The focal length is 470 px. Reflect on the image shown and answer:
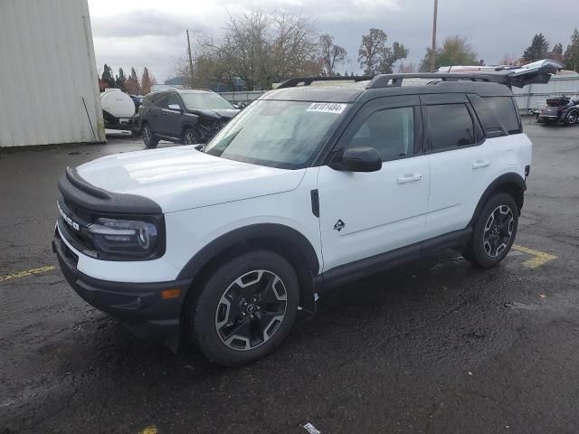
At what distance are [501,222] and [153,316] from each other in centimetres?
360

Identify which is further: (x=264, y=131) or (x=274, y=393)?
(x=264, y=131)

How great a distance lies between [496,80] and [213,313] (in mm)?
3990

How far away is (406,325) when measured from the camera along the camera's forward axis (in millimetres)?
3646

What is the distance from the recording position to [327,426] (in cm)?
253

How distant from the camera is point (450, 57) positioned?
62.1 m

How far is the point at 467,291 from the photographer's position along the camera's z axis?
4.27 metres

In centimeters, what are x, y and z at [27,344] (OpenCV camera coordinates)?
(-185, 90, 330)

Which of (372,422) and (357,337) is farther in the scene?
(357,337)

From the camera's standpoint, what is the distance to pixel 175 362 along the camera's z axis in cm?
312

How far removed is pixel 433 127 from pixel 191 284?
96.7 inches

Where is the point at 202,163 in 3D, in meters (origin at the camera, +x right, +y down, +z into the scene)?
(-0.65, -0.40, 3.47)

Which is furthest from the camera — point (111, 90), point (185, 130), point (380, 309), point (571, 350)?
point (111, 90)

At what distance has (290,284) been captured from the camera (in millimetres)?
3125

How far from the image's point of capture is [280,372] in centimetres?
302

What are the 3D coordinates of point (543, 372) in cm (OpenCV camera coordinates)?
(164, 101, 302)

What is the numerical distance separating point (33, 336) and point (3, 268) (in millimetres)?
1667

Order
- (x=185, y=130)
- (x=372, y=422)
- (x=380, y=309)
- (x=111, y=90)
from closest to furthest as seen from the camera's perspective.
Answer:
(x=372, y=422) < (x=380, y=309) < (x=185, y=130) < (x=111, y=90)

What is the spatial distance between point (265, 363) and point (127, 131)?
19.4 m

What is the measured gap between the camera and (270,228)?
2908 mm

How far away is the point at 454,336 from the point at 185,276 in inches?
81.5

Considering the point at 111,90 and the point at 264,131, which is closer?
the point at 264,131

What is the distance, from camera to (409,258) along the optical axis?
151 inches
